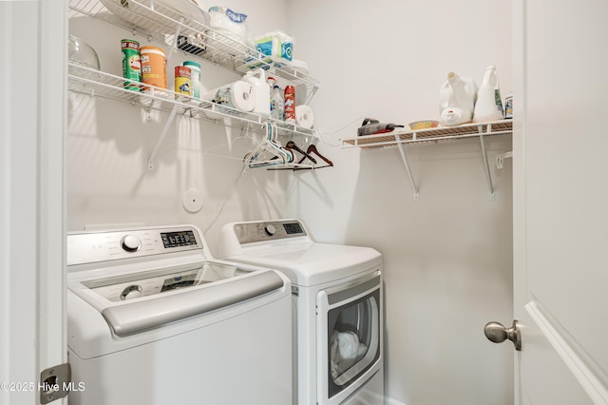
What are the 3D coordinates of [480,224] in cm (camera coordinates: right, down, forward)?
(93, 12, 155)

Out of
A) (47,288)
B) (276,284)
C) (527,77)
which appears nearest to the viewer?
(47,288)

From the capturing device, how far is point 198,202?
67.9 inches

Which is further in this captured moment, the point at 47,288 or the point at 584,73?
the point at 47,288

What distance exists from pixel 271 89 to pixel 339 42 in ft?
2.09

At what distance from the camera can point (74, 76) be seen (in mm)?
1136

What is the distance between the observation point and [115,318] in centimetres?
71

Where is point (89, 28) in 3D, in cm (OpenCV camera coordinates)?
(-95, -78, 132)

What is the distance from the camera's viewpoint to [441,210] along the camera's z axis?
1.68 m

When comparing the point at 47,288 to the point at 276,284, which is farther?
the point at 276,284

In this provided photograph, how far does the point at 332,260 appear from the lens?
140 centimetres

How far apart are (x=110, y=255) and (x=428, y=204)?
5.25ft

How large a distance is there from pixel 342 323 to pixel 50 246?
1.32 m

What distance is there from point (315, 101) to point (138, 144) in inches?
48.6

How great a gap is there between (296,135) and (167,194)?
3.43ft

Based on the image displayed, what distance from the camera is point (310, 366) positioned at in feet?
4.05

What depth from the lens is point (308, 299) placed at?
4.00ft

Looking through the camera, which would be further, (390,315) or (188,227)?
(390,315)

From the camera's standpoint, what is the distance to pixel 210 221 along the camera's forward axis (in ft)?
5.88

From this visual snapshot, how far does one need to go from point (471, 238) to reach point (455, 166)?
394mm

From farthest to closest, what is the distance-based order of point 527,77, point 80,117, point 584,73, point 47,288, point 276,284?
point 80,117 → point 276,284 → point 527,77 → point 47,288 → point 584,73

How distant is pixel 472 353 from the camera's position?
1.57 metres

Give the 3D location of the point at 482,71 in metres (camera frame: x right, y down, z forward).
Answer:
(0.92, -0.67, 1.52)
